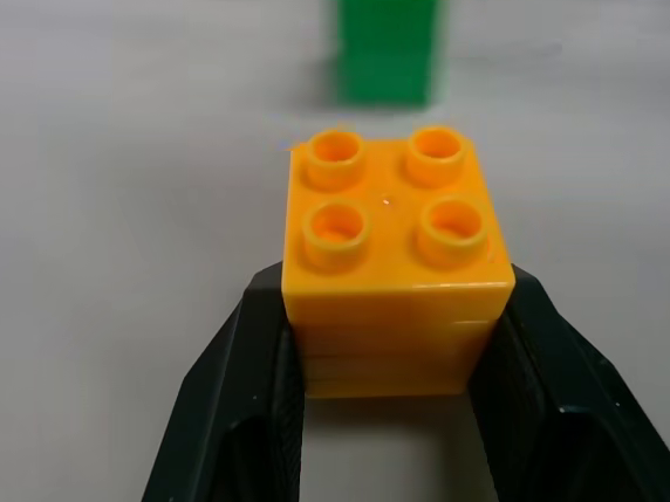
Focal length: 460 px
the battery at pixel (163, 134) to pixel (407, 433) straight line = no battery in this image
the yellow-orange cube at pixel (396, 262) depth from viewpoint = 67 millimeters
